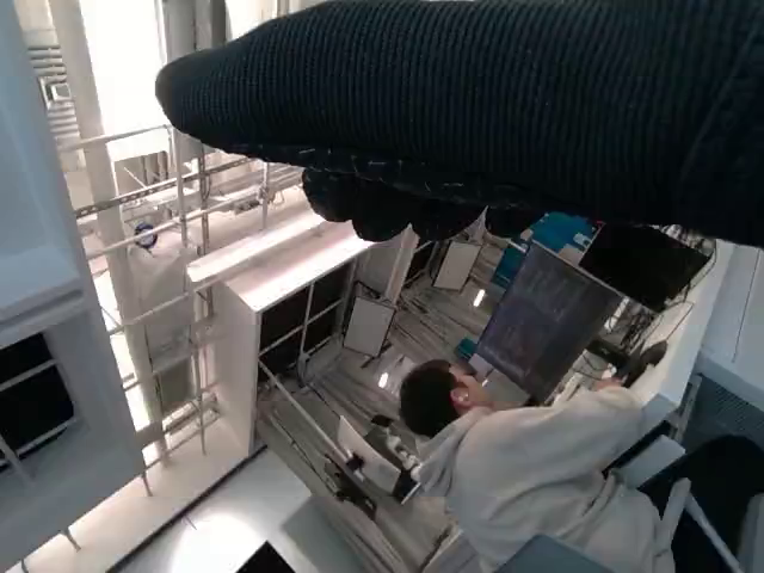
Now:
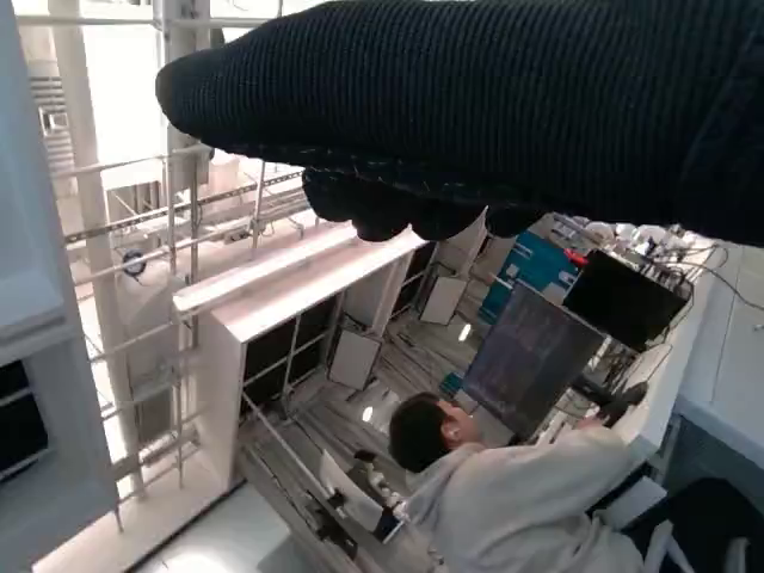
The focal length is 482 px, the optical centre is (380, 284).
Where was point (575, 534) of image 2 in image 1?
[587, 491]
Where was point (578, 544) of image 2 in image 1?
[590, 502]
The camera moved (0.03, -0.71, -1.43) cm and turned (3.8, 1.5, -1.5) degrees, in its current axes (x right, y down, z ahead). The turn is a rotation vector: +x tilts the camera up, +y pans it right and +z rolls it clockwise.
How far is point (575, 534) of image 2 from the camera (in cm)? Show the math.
Match in image 1: (587, 491)
Lens distortion: small
With the camera's turn undone = (587, 491) rotated by (-3.8, -1.5, 1.5) degrees = (573, 533)
Parallax in x = 573 − 575 = -2 px, too small to triangulate
Estimated depth ≈ 85.2 cm
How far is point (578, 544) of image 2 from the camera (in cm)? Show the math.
Match in image 1: (590, 502)
Lens distortion: small
With the camera's turn undone = (590, 502) rotated by (-3.8, -1.5, 1.5) degrees = (576, 545)
Parallax in x = 576 − 578 = -2 px, too small to triangulate
Estimated depth ≈ 83.9 cm
